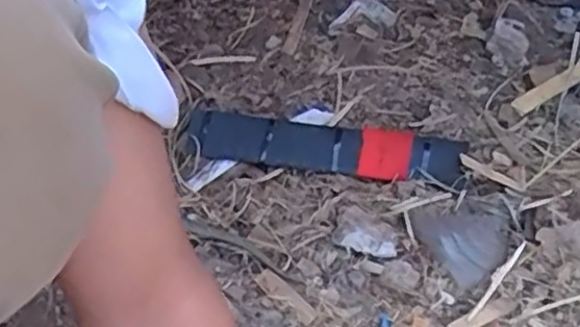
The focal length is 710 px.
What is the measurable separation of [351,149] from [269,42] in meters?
0.253

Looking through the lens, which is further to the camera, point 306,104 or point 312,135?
point 306,104

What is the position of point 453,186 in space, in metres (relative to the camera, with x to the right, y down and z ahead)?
(0.159, 0.023, 0.679)

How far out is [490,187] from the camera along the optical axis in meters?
0.688

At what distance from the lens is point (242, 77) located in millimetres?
863

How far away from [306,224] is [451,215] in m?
0.137

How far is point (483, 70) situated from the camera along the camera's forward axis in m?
0.867

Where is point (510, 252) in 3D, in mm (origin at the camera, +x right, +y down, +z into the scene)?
(200, 81, 628)

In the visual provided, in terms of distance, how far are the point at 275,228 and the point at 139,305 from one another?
1.031 ft

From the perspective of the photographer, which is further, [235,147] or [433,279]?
[235,147]

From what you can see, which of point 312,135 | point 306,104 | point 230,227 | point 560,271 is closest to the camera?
point 560,271

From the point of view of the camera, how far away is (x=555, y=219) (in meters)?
0.631

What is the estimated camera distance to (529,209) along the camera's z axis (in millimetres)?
636

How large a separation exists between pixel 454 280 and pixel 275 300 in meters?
0.160

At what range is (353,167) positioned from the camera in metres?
0.714

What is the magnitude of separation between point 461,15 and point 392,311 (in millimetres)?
496

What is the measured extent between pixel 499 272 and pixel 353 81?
1.078 feet

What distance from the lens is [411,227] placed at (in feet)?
2.153

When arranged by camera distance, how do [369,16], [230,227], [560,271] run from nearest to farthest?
1. [560,271]
2. [230,227]
3. [369,16]

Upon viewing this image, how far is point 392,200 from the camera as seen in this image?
690mm

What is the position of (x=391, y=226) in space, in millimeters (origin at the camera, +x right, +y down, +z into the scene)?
(94, 59, 653)

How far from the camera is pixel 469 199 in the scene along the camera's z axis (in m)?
0.667

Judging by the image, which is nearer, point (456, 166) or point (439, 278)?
point (439, 278)
